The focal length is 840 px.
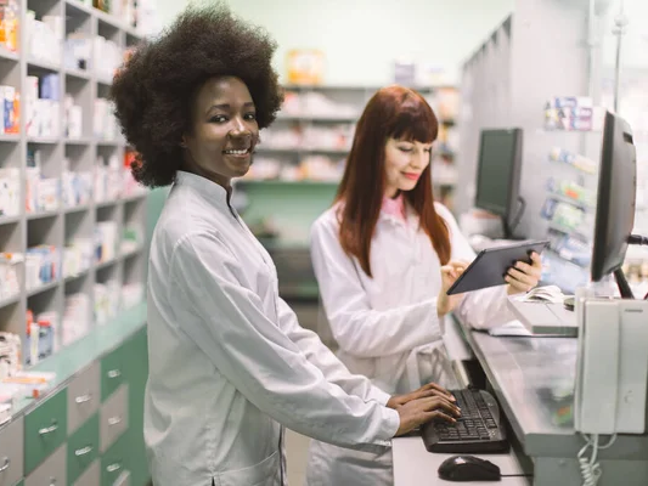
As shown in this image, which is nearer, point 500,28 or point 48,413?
point 48,413

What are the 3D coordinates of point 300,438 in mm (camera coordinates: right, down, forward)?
(-143, 1211, 5226)

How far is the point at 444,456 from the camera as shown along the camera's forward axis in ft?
6.15

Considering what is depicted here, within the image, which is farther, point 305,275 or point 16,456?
point 305,275

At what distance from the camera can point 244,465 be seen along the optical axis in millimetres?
1779

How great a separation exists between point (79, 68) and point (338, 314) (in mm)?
2235

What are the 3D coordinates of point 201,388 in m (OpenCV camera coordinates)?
(-0.26, 0.30, 1.75)

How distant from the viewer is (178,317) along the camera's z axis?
172 centimetres

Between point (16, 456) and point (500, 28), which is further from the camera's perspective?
point (500, 28)

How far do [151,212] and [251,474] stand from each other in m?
3.67

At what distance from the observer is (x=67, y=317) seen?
13.1ft

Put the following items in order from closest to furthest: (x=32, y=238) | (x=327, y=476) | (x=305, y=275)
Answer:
(x=327, y=476)
(x=32, y=238)
(x=305, y=275)

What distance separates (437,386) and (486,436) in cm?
19

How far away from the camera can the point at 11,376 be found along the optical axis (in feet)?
10.2

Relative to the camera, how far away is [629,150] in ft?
6.59

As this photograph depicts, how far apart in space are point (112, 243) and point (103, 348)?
0.95 metres

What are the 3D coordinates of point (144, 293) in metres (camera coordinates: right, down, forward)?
(-1.11, 0.31, 5.20)

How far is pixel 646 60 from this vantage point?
5.48 m

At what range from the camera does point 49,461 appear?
2.99 metres

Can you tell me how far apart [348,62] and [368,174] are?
717cm

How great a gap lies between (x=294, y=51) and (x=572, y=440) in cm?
783

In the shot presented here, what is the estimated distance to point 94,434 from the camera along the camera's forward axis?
349 centimetres

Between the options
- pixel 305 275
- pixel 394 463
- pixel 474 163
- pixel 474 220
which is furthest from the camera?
pixel 305 275
